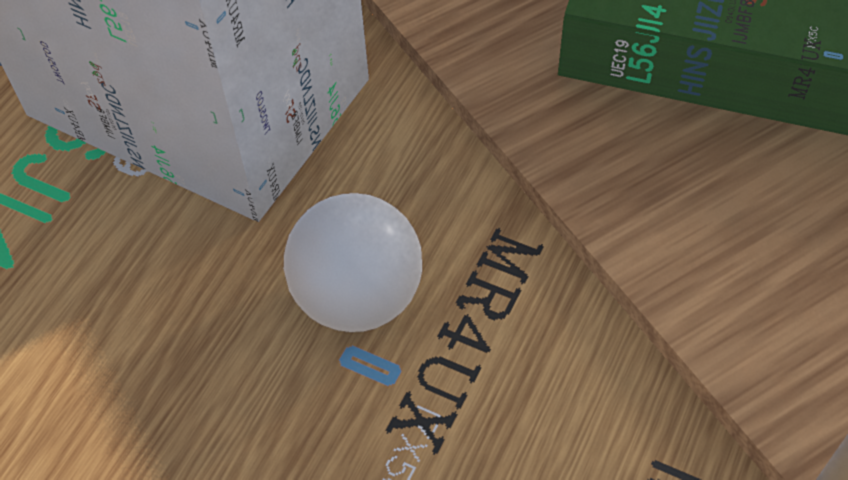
Input: what is distance of point (367,275) to the camera
Output: Estimated at 29.7 centimeters.
Input: Could you check if the ball at (353,262) is closer to the camera than 64 centimeters? Write 1 for yes and 0 for no.
Output: 1
Input: How far off is the ball at (353,262) from point (250,224)?
Output: ~6.5 centimeters
Input: For this image, determine the depth of point (209,163).
Output: It's 33.5 centimeters away.
Input: Point (787,76) is how far from point (209,163)?
Output: The distance is about 18.1 centimeters.
